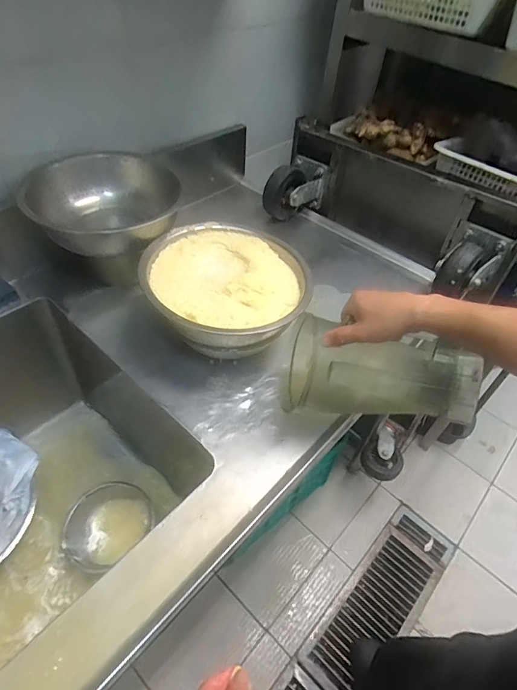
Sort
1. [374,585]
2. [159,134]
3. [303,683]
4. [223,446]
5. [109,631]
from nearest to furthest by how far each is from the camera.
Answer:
1. [109,631]
2. [223,446]
3. [159,134]
4. [303,683]
5. [374,585]

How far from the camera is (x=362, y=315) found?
1.707 feet

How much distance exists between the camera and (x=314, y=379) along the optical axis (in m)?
0.566

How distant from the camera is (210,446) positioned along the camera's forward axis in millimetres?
636

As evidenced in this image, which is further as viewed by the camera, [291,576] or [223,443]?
[291,576]

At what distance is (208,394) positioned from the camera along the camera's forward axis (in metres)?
0.698

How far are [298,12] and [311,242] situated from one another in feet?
2.247

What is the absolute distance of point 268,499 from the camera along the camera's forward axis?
1.889 ft

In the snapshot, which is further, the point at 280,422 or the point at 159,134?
the point at 159,134

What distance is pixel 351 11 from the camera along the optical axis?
35.02 inches

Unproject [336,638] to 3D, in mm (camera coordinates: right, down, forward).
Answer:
(225, 849, 1197)

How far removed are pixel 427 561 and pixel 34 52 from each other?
172.4 centimetres

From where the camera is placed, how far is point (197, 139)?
1.053 metres

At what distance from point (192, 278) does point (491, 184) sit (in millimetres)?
784

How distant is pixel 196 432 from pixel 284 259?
1.153 feet

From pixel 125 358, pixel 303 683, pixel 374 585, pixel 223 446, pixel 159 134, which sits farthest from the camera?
pixel 374 585

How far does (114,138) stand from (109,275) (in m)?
0.388

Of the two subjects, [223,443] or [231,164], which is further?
[231,164]

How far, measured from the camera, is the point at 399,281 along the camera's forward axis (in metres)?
0.973

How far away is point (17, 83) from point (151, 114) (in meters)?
0.271

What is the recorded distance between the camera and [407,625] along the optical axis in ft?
4.030

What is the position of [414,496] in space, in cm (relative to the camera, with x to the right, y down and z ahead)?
(56.5, 54.8, 149.6)

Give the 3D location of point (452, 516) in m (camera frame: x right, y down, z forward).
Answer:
(0.696, 0.616, 1.482)
